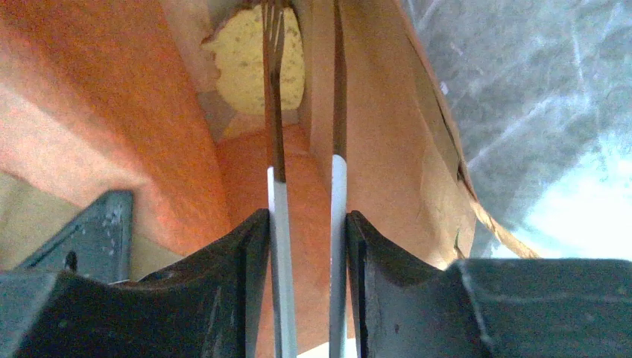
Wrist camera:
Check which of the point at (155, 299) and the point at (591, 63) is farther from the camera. The point at (591, 63).
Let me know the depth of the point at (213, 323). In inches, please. 2.8 inches.
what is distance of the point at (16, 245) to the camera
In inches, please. 5.7 inches.
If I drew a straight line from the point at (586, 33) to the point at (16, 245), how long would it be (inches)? 9.5 inches.
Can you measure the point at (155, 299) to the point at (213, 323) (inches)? 1.0 inches.
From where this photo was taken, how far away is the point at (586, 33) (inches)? 4.2 inches.
